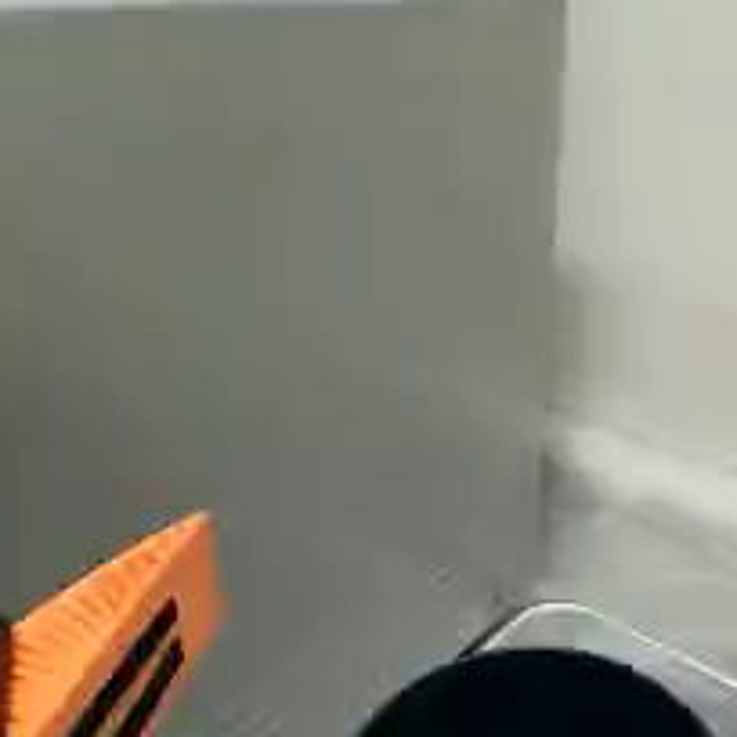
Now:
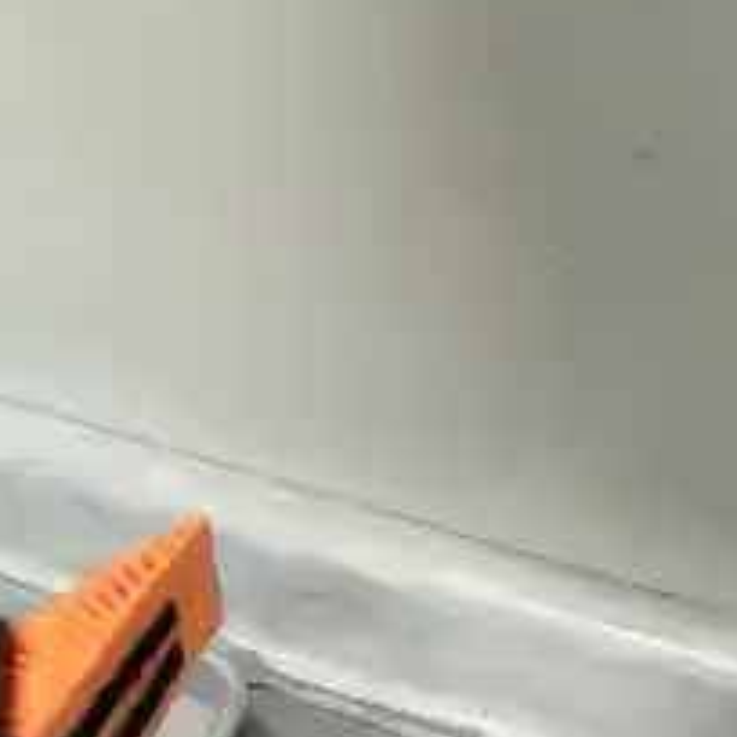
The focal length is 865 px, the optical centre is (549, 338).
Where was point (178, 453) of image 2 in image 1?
out of view
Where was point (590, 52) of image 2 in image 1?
out of view
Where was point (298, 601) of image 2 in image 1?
out of view
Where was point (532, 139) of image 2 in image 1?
out of view
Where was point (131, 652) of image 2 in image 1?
on the gripper
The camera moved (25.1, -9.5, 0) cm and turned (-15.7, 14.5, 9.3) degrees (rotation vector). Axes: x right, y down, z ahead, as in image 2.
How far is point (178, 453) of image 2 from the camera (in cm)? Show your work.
In image 1: out of view, so can't triangulate
Depth ≈ 42.7 cm
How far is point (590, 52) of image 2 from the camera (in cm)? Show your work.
In image 1: out of view, so can't triangulate
Depth ≈ 24.4 cm
